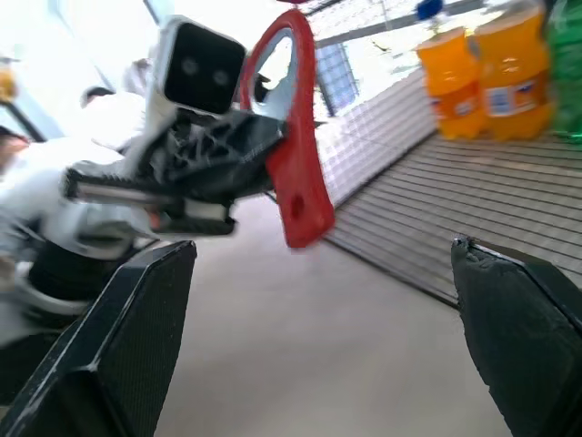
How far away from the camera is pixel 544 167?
0.33 m

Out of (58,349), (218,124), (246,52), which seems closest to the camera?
(58,349)

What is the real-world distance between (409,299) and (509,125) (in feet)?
0.72

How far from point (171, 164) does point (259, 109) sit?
0.05 meters

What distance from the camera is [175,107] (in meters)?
0.20

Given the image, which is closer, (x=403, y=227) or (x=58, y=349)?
(x=58, y=349)

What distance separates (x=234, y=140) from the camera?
133mm

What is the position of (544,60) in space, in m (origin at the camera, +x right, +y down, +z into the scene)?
(0.225, -0.138, 0.311)

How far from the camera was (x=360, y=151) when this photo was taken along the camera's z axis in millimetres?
504

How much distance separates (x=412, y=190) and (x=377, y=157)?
0.332ft

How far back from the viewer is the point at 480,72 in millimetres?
354

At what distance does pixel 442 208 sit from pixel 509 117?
11.5 cm

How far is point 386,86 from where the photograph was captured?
693mm

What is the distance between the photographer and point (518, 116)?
0.34 m

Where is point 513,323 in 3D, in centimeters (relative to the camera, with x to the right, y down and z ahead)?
(4.6, 2.1, 7.2)

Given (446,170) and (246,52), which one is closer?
(246,52)

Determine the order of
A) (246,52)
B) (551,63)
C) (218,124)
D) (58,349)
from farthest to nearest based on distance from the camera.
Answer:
(551,63) > (246,52) > (218,124) > (58,349)

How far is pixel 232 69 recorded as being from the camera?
20.3 cm

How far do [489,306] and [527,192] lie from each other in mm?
287

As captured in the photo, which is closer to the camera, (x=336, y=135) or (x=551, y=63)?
(x=551, y=63)

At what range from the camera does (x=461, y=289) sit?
0.09 meters

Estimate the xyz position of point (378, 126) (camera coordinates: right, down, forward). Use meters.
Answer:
(0.140, -0.141, 0.549)

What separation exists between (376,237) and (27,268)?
0.979ft
